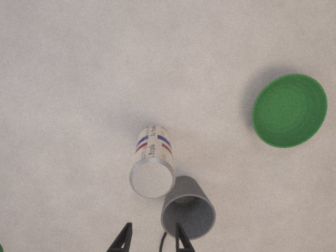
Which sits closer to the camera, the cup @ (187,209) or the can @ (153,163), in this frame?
can
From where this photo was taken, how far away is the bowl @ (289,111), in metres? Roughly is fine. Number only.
0.38
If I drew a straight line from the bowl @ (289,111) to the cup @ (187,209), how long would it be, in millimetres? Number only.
241
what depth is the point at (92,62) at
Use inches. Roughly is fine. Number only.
14
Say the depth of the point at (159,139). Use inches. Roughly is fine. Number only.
12
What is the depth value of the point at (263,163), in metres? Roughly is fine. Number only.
0.41
